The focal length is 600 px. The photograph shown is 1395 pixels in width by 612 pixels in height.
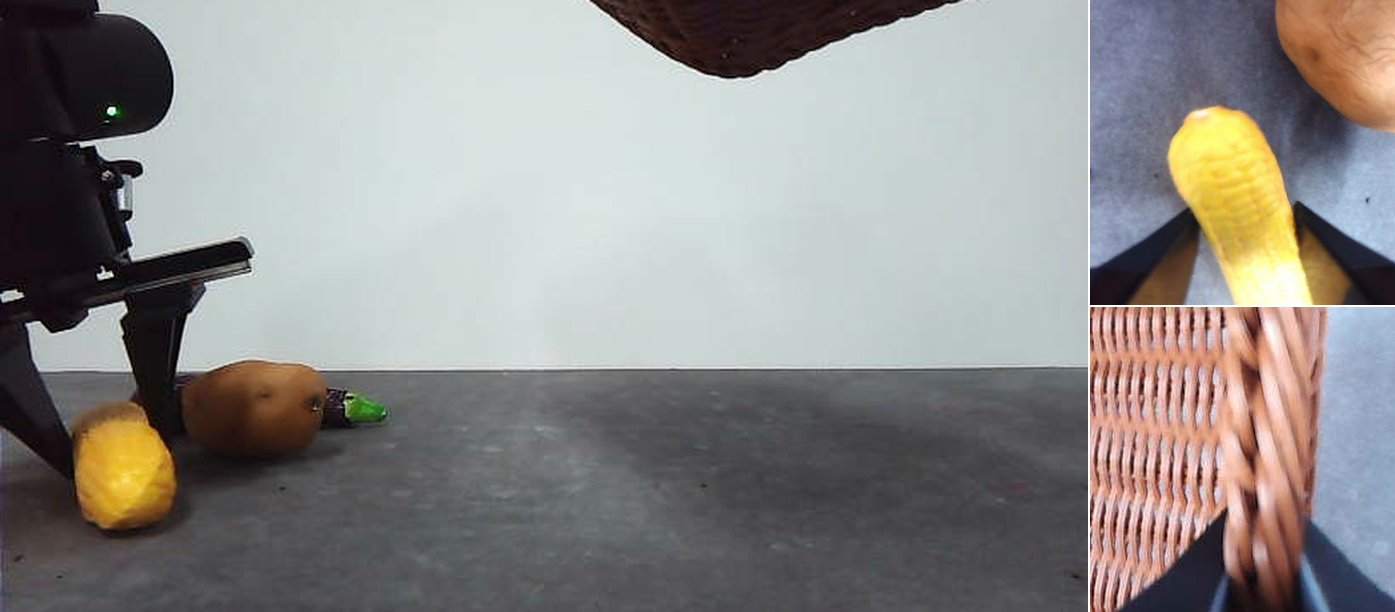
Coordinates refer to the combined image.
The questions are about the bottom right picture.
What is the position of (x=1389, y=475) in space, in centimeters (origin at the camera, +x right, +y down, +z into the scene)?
(11.3, 1.2, 46.0)

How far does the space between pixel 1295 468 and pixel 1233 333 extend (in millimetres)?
25

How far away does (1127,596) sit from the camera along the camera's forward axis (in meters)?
0.206

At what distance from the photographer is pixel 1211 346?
7.37 inches

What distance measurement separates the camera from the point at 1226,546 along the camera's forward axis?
102 mm

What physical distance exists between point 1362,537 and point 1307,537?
0.345 m

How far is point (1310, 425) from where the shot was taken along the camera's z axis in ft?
0.363

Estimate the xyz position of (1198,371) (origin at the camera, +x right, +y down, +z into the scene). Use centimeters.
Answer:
(-1.4, -2.8, 19.0)

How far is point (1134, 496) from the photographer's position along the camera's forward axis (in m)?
0.206

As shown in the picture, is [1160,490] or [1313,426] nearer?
[1313,426]

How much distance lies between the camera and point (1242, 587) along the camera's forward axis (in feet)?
0.325

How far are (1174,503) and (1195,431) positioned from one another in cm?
2.5

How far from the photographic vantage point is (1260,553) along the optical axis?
3.96 inches

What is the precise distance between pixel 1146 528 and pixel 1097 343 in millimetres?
69

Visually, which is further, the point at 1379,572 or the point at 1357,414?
the point at 1357,414

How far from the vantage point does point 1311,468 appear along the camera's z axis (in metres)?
0.110

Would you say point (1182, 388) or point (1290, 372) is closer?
point (1290, 372)
